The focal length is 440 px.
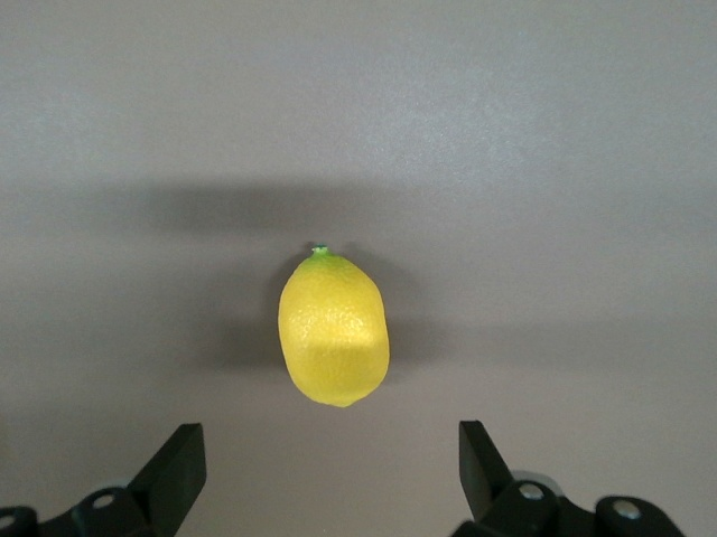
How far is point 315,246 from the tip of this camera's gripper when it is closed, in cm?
12.8

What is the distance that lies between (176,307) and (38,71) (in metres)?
0.15

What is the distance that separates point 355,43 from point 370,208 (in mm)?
92

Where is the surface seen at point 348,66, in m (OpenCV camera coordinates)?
(-0.007, -0.115, 0.242)

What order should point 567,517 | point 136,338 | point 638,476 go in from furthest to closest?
point 638,476 > point 136,338 > point 567,517

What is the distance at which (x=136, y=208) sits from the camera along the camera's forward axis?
262 millimetres

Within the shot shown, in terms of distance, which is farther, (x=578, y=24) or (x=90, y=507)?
(x=578, y=24)

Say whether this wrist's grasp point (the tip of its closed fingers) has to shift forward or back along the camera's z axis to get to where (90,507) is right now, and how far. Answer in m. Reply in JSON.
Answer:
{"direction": "back", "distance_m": 0.063}

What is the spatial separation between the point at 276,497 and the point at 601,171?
307mm

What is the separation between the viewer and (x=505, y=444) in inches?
11.82

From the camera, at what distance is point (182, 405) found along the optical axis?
29.4 cm

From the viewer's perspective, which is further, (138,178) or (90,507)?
(138,178)

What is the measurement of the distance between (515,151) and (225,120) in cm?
17.0

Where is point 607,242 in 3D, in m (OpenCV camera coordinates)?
(0.152, -0.017, 0.265)

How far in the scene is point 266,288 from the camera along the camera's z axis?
274mm

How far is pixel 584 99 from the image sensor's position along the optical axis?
0.25 meters

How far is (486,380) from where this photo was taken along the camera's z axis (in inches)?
11.36

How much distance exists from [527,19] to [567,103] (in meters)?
0.05

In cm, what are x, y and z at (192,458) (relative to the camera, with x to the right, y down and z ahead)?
(-5.4, 6.1, 13.9)

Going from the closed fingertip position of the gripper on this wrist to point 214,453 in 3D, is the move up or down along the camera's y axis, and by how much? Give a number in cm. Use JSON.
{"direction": "down", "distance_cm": 6.9}

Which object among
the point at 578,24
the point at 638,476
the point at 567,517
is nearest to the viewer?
the point at 567,517

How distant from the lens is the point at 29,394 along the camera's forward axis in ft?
0.96

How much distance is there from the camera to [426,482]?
0.31 metres

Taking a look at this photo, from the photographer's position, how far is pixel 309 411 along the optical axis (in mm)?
295

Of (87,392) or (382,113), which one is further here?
(87,392)

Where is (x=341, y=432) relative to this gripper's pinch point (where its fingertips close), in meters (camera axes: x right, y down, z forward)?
(-0.003, 0.052, 0.135)

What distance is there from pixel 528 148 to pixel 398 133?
0.08 m
